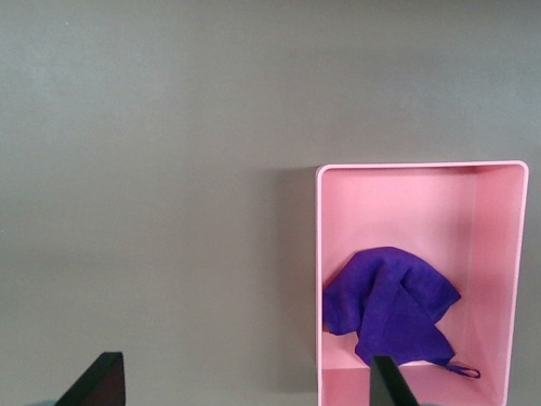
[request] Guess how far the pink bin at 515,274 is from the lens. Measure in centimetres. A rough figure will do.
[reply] about 50 cm
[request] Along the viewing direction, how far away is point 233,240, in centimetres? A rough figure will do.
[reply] about 58 cm
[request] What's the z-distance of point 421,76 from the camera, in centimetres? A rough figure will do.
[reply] about 55 cm
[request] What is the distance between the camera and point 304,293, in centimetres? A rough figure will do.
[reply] about 60 cm
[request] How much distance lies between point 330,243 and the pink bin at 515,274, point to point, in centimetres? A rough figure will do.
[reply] about 23 cm
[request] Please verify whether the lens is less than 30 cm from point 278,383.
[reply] no
